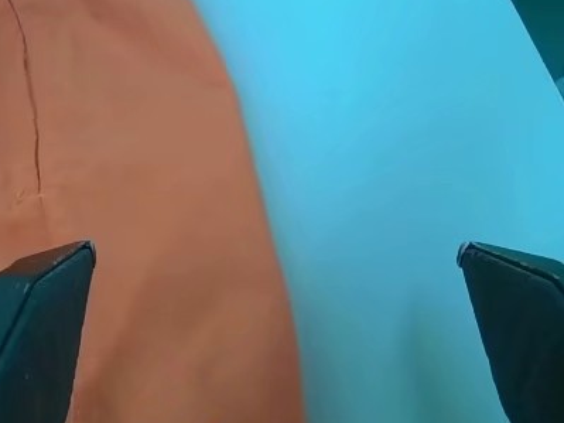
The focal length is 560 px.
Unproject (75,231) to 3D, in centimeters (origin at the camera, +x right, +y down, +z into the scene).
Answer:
(-5.6, 0.5, 14.7)

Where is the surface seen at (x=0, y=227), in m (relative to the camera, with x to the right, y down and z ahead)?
(-0.078, 0.004, 0.148)

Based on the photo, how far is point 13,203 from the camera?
152mm

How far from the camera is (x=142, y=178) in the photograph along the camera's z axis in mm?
166

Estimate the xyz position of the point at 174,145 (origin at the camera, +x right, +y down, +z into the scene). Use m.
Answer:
(-0.034, -0.021, 0.177)

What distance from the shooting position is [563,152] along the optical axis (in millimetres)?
182

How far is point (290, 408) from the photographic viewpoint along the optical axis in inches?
5.18

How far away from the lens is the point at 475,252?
10.3cm

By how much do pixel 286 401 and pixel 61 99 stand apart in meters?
0.116

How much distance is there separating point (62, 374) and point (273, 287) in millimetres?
74

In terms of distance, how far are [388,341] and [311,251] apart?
3.3 centimetres

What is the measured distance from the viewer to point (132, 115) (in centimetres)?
17.9

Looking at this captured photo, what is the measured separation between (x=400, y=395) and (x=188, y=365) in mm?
52

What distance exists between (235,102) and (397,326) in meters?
0.091

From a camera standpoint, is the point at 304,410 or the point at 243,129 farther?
the point at 243,129

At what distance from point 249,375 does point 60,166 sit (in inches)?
3.26

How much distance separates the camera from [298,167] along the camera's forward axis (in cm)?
17.9

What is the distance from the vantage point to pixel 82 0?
202mm

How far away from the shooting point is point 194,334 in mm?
137
